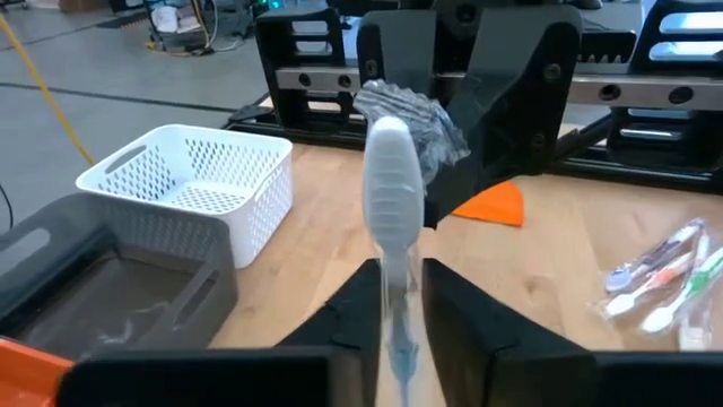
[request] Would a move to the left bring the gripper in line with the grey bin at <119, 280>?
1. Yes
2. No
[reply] 1
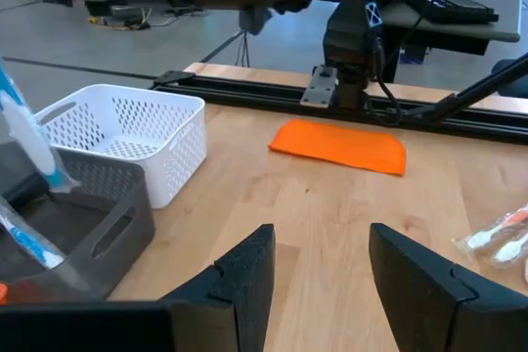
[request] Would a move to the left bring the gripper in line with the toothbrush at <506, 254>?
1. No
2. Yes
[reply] 1
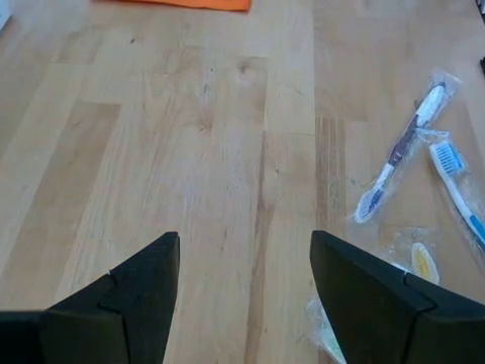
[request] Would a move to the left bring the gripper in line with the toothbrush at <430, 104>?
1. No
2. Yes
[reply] 1
